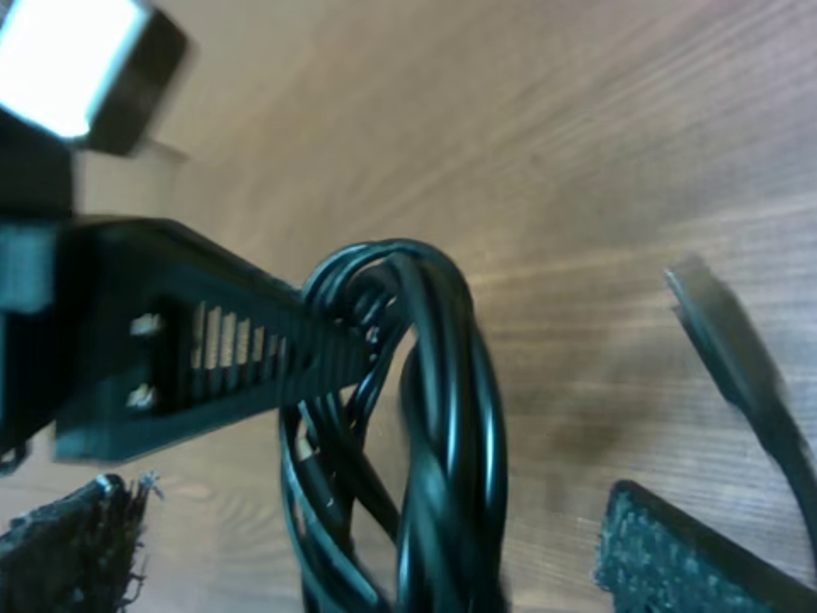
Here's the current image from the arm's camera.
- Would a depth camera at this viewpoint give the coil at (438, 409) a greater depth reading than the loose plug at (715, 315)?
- no
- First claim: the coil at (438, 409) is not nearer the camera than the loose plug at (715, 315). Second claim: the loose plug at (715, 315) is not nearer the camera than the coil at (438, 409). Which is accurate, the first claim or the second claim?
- the second claim
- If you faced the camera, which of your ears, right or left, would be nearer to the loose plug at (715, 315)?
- left
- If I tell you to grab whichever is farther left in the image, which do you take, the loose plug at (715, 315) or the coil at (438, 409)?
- the coil
